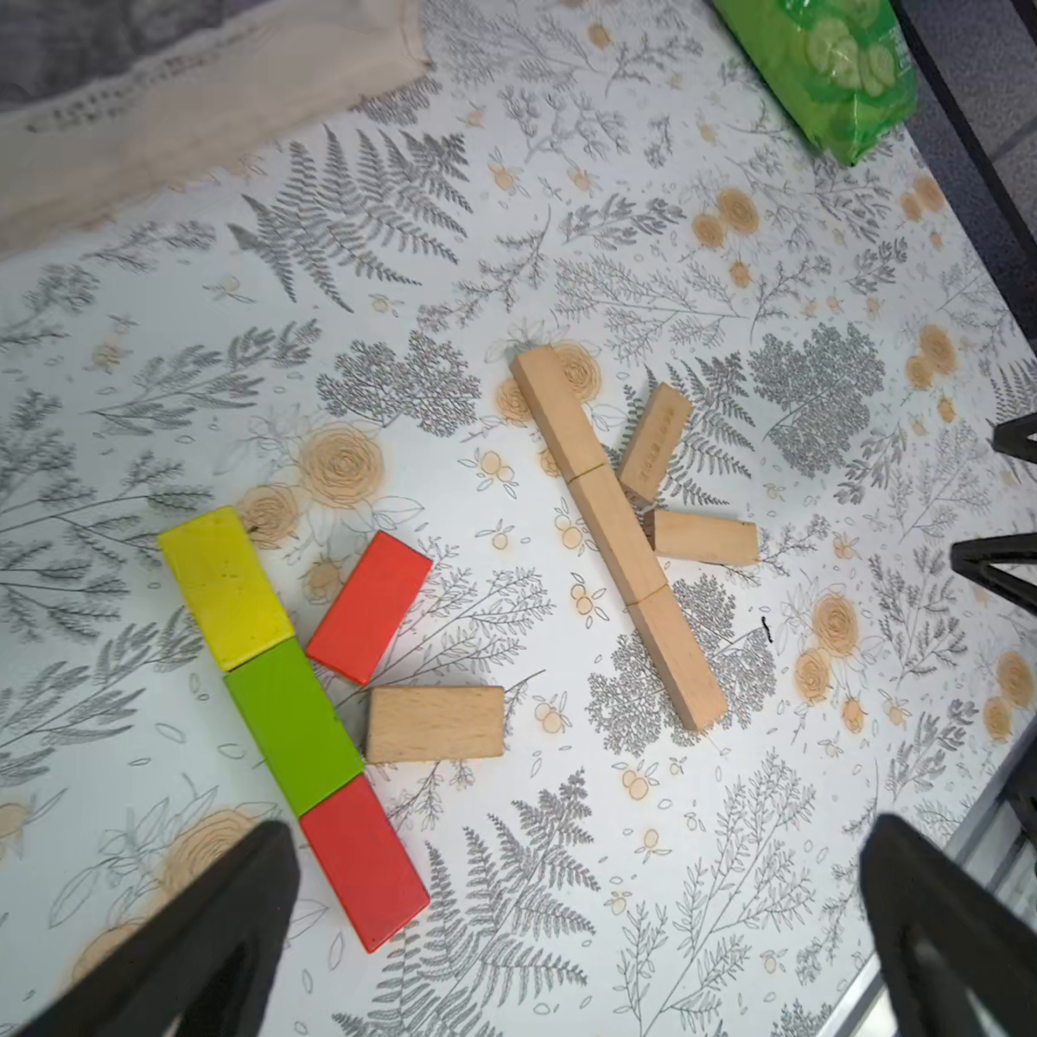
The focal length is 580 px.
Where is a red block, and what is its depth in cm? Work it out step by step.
Location: (363, 858)
Endpoints: (330, 797), (400, 928)
Size in the image = sqrt((400 - 330)**2 + (928 - 797)**2) = 149 px
True size ~ 5.6 cm
Depth = focal length * true size / size in the image = 580 * 5.6 / 149 = 21.8 cm
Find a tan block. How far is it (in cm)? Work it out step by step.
Location: (426, 725)
Endpoints: (368, 724), (503, 724)
Size in the image = 503 - 368 = 135 px
True size ~ 5.8 cm
Depth = focal length * true size / size in the image = 580 * 5.8 / 135 = 24.9 cm
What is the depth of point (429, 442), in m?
0.317
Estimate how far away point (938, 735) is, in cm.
40.5
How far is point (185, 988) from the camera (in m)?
0.071
